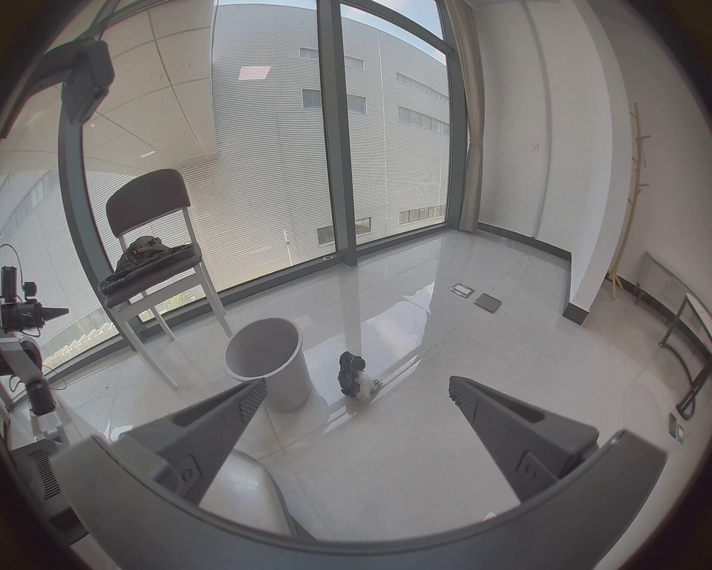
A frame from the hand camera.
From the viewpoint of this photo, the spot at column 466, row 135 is 154.1 cm away.
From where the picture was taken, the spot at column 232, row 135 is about 74.6 cm away.
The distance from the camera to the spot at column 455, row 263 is 134.1 cm.
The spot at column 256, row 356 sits 56.7 cm from the camera.
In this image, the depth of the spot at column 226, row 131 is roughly 71.9 cm.
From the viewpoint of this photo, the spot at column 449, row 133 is 162.9 cm away.
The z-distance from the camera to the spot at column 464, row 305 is 92.2 cm.
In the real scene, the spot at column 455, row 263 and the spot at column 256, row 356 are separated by 138.9 cm, point to point.
